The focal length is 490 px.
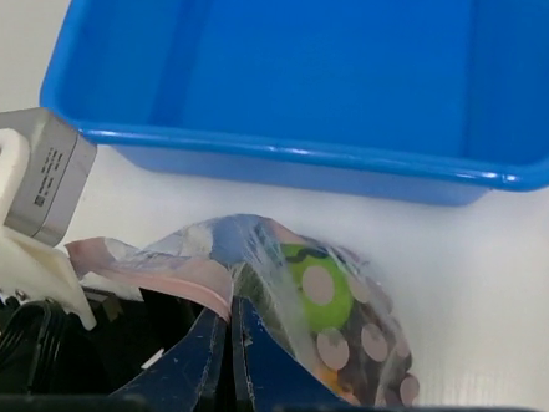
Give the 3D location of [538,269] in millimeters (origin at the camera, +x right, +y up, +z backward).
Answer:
(223, -54, -423)

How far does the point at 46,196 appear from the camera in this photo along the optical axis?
15.9 centimetres

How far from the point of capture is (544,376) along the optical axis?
390 mm

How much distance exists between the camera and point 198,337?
105 mm

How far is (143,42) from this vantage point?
48.9 cm

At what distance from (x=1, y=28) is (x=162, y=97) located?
0.241 meters

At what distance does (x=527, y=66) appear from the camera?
39.6 centimetres

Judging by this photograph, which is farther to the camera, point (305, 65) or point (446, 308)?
point (305, 65)

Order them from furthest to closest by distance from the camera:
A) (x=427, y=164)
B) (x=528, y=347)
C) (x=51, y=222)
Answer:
(x=528, y=347), (x=427, y=164), (x=51, y=222)

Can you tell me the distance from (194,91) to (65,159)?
1.202ft

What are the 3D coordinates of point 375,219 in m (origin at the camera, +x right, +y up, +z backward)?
(0.091, -0.013, -0.452)

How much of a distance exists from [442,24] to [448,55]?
1.50 inches

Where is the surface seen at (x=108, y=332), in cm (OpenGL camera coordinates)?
(-6.3, -4.8, -17.8)

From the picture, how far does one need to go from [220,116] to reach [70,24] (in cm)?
16.3

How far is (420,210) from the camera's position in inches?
17.76

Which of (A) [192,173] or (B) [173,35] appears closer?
(A) [192,173]

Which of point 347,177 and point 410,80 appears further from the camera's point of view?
point 410,80

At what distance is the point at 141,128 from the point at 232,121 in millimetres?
151

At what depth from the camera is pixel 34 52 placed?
1.836 feet

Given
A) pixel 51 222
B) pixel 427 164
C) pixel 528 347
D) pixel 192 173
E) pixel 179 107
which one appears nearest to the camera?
pixel 51 222

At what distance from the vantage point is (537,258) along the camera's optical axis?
1.400ft

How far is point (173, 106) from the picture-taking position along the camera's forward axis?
512mm
